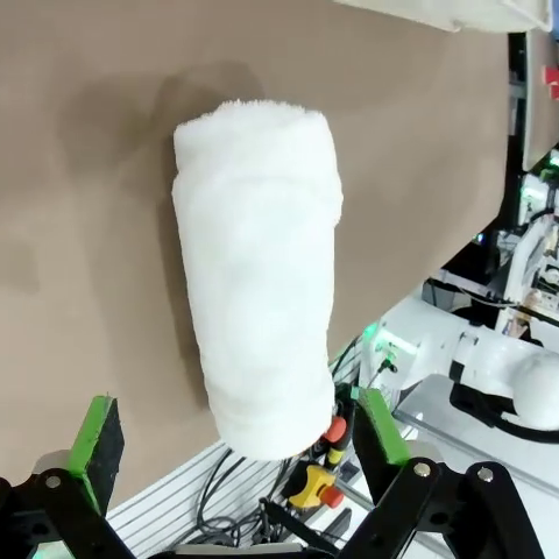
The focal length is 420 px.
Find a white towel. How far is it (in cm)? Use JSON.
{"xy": [257, 327], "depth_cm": 21.7}
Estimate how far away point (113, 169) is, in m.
0.20
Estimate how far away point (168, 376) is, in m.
0.26
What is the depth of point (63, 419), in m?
0.22
